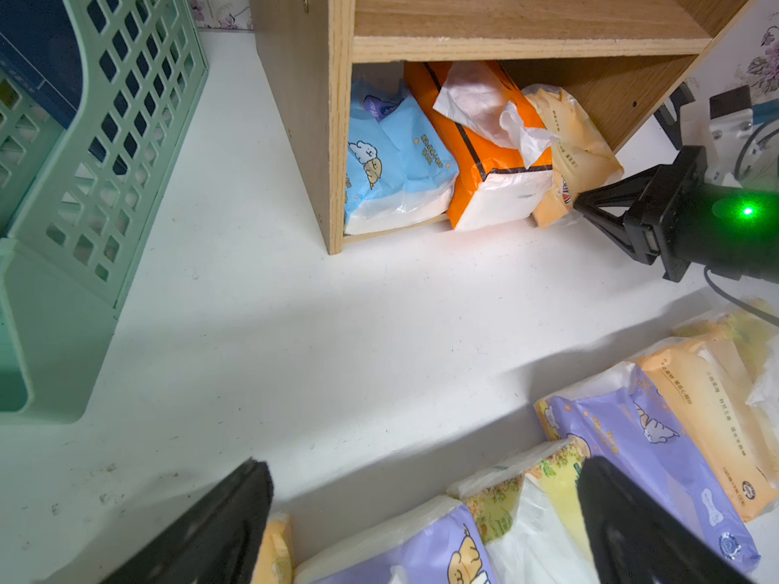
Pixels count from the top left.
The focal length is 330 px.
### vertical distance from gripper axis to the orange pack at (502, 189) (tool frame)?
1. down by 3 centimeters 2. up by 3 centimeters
2.

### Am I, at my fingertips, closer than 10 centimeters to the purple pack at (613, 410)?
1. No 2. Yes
1.

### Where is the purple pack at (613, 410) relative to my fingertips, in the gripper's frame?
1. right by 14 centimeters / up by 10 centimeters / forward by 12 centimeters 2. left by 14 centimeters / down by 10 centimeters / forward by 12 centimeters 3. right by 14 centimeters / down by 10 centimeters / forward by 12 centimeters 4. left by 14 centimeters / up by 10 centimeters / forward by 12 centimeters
3.

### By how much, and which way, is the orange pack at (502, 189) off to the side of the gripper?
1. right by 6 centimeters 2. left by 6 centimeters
1.

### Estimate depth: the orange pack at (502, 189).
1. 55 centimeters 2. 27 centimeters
2.

